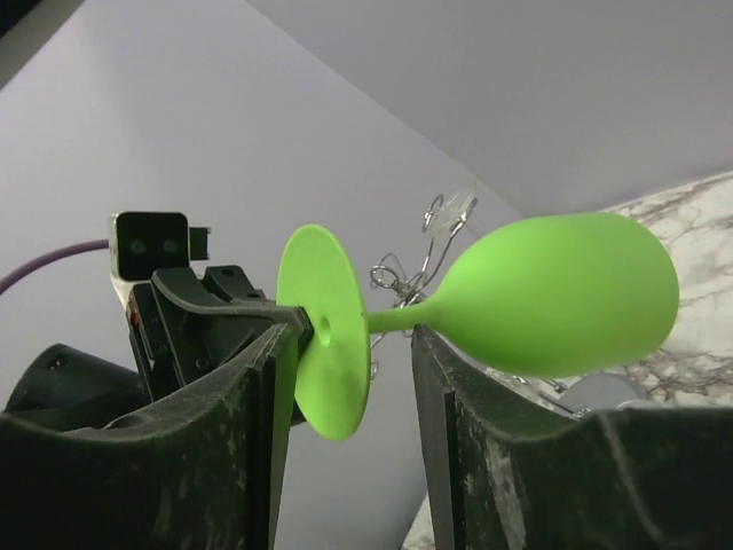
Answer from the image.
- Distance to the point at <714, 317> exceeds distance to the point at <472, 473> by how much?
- 461 millimetres
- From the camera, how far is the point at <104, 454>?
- 45 millimetres
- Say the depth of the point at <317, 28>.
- 786 millimetres
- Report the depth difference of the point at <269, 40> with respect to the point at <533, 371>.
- 640 millimetres
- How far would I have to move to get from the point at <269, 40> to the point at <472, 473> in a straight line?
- 912 millimetres
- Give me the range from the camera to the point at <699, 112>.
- 583 millimetres
